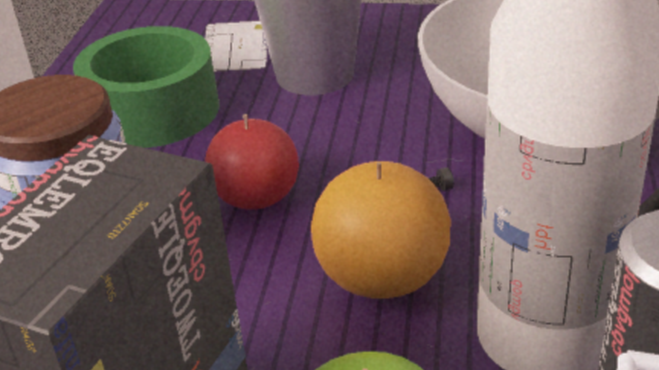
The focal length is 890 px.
When you look at this picture and think about how far things are from the camera, which would you say is nearer, the box at 96,343 or the surface at 34,156? Answer in a sentence.

The box at 96,343 is nearer.

Looking at this photo, is the card at 237,46 farther from the camera than the cup at 310,14?

yes

Estimate depth: the surface at 63,140. Answer in a sentence.

Its depth is about 47 cm.

Depth of the surface at 484,331 from the viewer? Answer in a sentence.

It's 48 cm away.

Taking 130 cm as the threshold, is the surface at 433,55 beyond it from the camera?

no

What's the z-distance of the surface at 336,143 from the camera? Answer in a sentence.

It's roughly 65 cm from the lens.

Check whether the distance from the camera to the surface at 176,79 is below 30 cm.

no

The box at 96,343 from the card at 237,46, distance? Answer in a sentence.

I'd say 49 cm.

